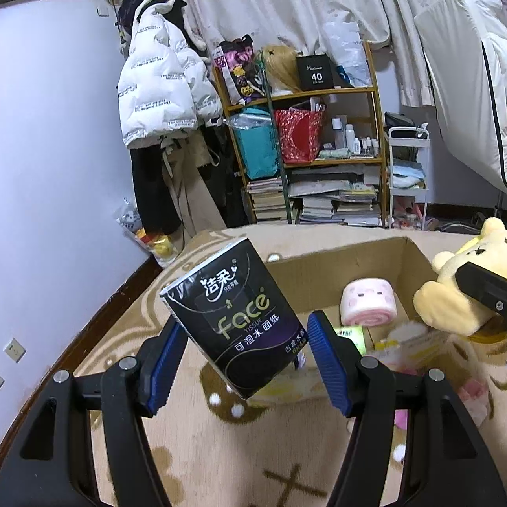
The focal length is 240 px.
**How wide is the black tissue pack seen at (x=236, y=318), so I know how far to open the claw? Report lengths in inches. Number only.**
1.8

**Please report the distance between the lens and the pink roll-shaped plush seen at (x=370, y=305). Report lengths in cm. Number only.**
27.7

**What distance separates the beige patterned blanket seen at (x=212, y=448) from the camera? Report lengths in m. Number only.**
0.219

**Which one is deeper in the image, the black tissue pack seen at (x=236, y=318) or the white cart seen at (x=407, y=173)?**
white cart

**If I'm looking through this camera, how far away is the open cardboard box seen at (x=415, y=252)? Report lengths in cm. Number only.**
26.2

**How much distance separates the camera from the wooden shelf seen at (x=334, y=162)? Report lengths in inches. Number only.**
38.9

